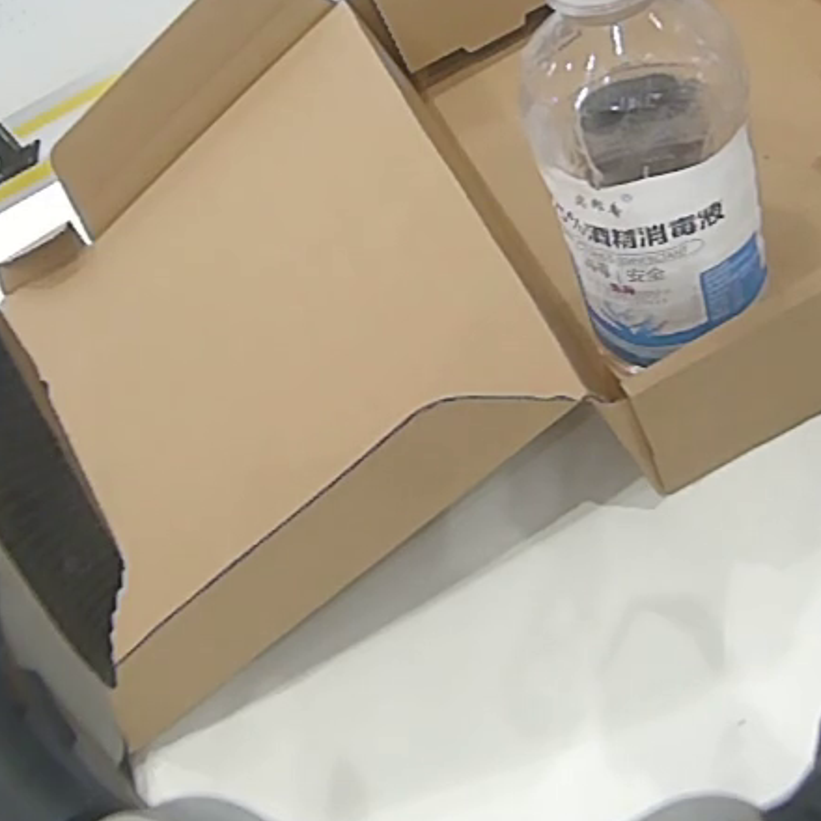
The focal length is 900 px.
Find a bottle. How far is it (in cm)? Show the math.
Position in the image: (629, 84)
Edges: (532, 148), (747, 74)
Size in pixels = √((747 - 532)² + (148 - 74)²) = 227 px
Real size ≈ 6.2 cm
Distance = focal length · real size / size in pixels = 900 · 6.2 / 227 = 24.6 cm
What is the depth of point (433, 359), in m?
0.308
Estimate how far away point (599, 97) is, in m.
0.239
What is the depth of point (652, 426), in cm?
27.9
